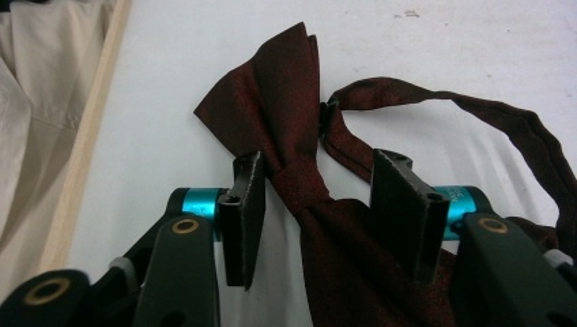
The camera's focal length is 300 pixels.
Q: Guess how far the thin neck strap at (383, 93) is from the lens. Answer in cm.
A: 13.4 cm
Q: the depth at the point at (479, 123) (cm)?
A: 14.3 cm
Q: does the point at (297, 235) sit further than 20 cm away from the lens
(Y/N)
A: N
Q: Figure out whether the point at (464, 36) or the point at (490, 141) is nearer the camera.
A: the point at (490, 141)
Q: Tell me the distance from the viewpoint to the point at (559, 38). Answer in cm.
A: 17.6 cm
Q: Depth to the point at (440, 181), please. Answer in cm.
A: 12.1 cm
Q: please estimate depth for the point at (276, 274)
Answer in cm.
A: 9.5 cm
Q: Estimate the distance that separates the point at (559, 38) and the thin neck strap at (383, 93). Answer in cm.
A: 13.3 cm
